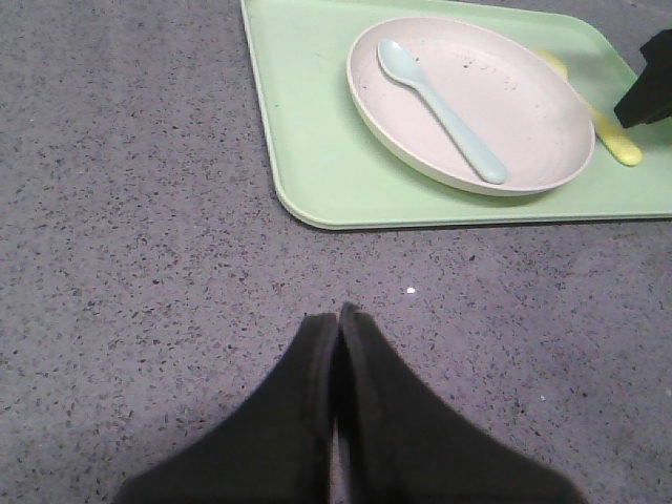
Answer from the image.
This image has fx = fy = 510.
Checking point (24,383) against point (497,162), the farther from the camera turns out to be point (497,162).
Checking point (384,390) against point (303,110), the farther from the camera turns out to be point (303,110).
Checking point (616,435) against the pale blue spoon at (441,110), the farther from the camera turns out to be the pale blue spoon at (441,110).
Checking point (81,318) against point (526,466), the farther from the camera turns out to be point (81,318).
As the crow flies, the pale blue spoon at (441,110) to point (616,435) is 25cm.
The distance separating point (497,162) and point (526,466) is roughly 33cm.
